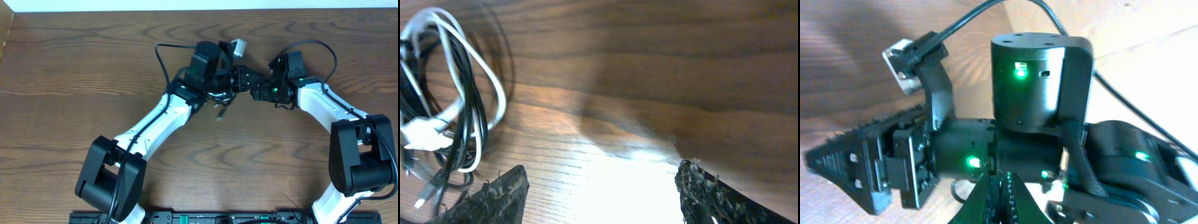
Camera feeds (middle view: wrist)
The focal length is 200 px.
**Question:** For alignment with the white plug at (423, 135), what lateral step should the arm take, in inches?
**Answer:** Estimate: 5.2in left.

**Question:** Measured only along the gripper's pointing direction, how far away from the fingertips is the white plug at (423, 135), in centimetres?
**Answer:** Approximately 5.8cm.

